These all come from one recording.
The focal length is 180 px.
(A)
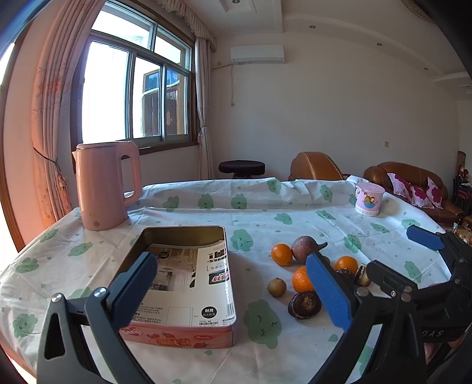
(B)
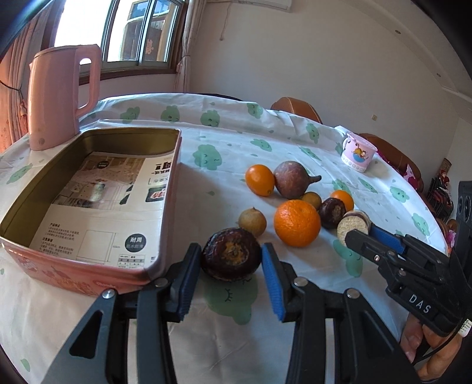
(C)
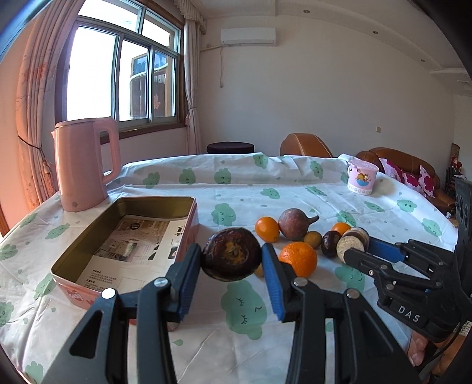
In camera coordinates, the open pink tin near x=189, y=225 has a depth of 9 inches.
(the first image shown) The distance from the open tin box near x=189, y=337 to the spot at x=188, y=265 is 6 inches.
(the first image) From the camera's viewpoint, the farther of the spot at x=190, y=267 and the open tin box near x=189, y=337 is the spot at x=190, y=267.
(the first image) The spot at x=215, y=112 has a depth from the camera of 97 inches.
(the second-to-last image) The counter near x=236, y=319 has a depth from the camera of 4 inches.
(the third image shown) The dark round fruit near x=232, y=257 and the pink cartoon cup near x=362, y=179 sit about 19 inches from each other.
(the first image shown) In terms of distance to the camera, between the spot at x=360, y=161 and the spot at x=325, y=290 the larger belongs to the spot at x=360, y=161.
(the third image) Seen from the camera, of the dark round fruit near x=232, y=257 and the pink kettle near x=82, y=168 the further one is the pink kettle.
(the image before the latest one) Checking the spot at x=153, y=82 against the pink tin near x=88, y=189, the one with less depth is the pink tin near x=88, y=189.
